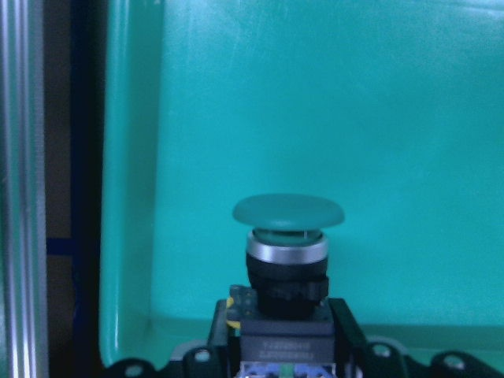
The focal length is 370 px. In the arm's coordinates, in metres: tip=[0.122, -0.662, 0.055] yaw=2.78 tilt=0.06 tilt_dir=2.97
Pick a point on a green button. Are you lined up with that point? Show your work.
Green button: pixel (266, 212)
Spot straight below the gripper: (280, 320)
Offset right in the image ≈ -0.006 m
Offset up in the image ≈ 0.051 m
Image right, in the arm's axes = (cos(yaw), sin(yaw)) = (cos(2.78), sin(2.78)) = (-0.935, 0.354)
Image up, in the arm's axes = (-sin(yaw), cos(yaw)) = (-0.354, -0.935)
Move = offset right · image right + offset up · image up = -0.006 · (-0.935, 0.354) + 0.051 · (-0.354, -0.935) = (-0.012, -0.050) m
Goal = tip + move = (0.122, -0.662) + (-0.012, -0.050) = (0.110, -0.712) m
Length of the move = √((-0.012)² + (-0.050)²) = 0.051 m
Lined up (within 0.02 m)? 0.051 ≥ 0.02, so no
